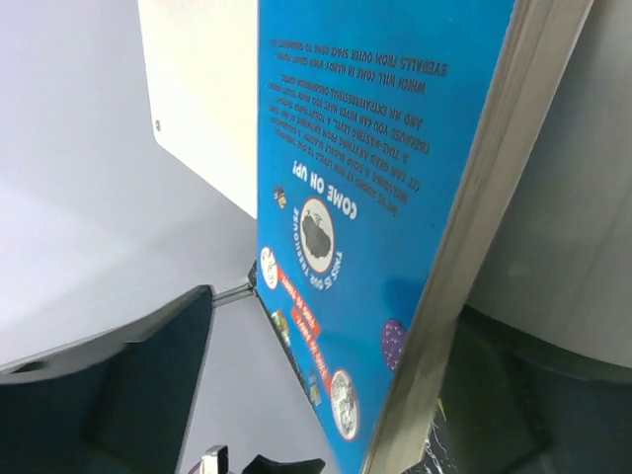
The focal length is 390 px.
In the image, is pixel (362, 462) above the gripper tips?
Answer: no
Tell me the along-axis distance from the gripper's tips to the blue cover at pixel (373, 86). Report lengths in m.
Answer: 0.021 m
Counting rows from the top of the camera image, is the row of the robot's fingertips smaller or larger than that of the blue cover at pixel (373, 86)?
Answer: larger
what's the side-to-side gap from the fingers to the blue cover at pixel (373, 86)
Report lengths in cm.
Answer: right: 1.7 cm
